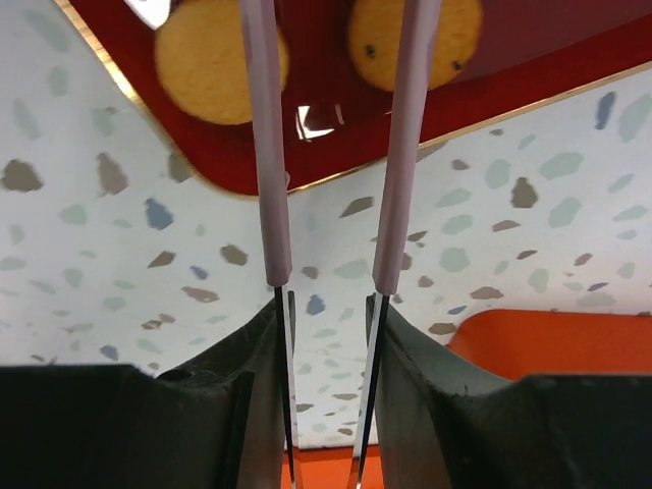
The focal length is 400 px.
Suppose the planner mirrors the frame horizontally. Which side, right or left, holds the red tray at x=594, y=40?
Left
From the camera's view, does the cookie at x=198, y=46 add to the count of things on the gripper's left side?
Yes
